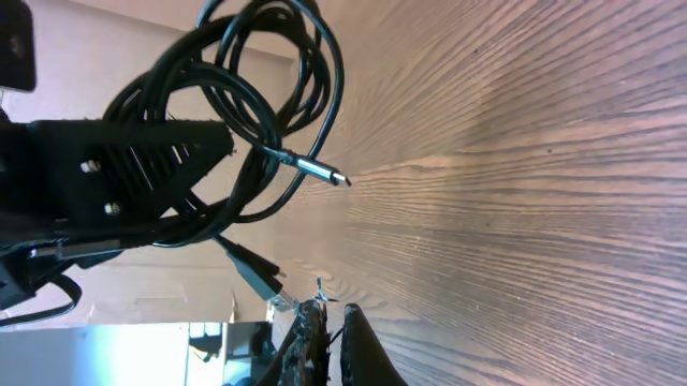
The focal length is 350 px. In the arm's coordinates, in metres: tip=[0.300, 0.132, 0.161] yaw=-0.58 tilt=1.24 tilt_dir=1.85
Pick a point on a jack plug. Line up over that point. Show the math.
Jack plug: at (320, 168)
Going straight down, the gripper lands at: (681, 302)
Error right in the image ≈ -0.071 m
Error up in the image ≈ 0.066 m
Image right, in the arm's axes = (cos(yaw), sin(yaw)) = (cos(-0.58), sin(-0.58)) = (0.836, -0.548)
Image up, in the arm's axes = (-sin(yaw), cos(yaw)) = (0.548, 0.836)
Move = error right × image right + error up × image up = -0.071 × (0.836, -0.548) + 0.066 × (0.548, 0.836) = (-0.023, 0.094) m
New position = tip + move = (0.300, 0.132) + (-0.023, 0.094) = (0.277, 0.226) m
Length of the move = √((-0.023)² + 0.094²) = 0.097 m
Lined up already (within 0.02 m)? 0.097 ≥ 0.02, so no
